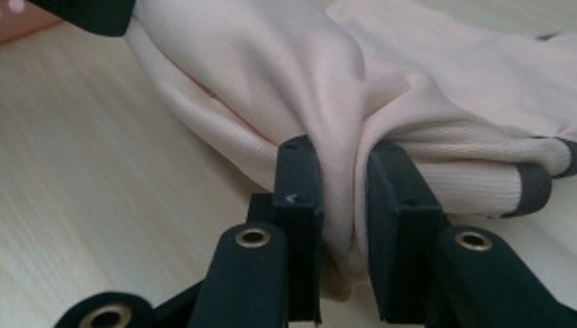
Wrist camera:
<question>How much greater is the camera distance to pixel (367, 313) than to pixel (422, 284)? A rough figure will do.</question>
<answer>85 mm</answer>
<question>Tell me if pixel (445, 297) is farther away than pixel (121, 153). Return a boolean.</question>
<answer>false</answer>
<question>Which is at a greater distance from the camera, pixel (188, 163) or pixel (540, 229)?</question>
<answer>pixel (188, 163)</answer>
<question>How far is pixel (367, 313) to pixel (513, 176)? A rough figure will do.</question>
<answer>79 mm</answer>
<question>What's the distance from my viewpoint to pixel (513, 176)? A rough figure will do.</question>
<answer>109 mm</answer>
